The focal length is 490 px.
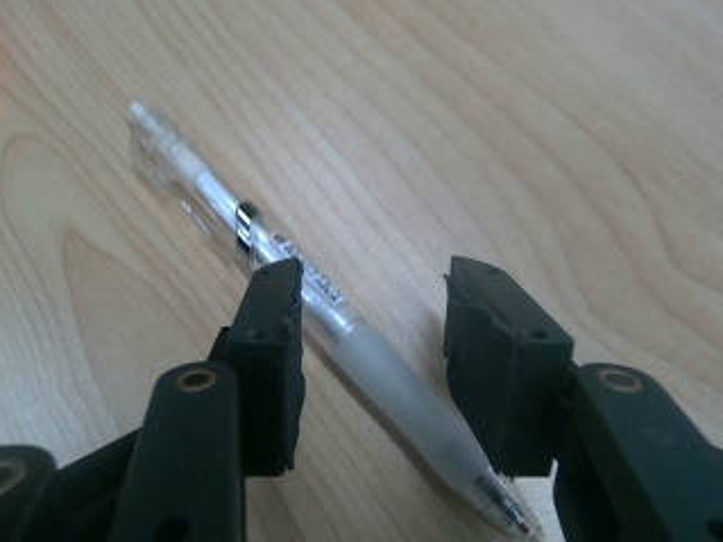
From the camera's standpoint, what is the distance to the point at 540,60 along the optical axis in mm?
152

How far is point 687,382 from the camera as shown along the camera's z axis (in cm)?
11.5

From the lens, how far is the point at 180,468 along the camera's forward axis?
5.1 cm

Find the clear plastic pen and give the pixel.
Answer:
(307, 295)

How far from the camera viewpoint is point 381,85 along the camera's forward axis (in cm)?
14.9

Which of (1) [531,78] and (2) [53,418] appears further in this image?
(1) [531,78]

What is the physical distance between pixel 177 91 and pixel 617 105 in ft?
0.429

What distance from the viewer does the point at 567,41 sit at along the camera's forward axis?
0.507 ft

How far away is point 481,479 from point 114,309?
9.5cm

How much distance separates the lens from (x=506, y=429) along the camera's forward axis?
2.80 inches

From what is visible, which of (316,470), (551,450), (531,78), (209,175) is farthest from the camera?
(531,78)

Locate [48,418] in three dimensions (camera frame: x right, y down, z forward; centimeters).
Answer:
(-7.4, 3.5, 11.2)

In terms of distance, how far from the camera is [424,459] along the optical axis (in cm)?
10.8

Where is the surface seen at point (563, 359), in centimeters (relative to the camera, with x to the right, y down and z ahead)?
(2.7, 1.2, 6.8)

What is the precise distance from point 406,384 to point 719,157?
107 millimetres

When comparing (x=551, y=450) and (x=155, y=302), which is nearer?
(x=551, y=450)

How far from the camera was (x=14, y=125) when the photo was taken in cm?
14.6
